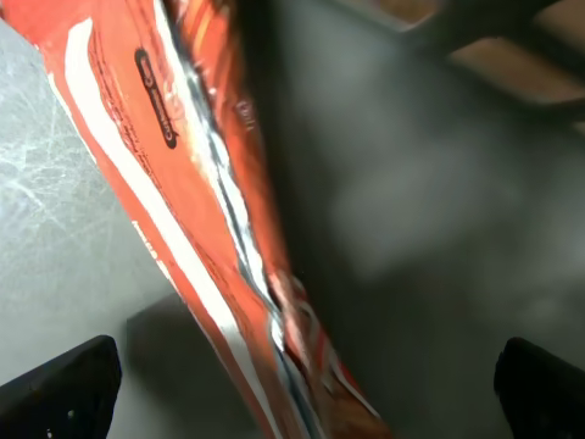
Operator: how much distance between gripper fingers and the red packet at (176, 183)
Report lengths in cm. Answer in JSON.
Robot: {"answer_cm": 5.0}
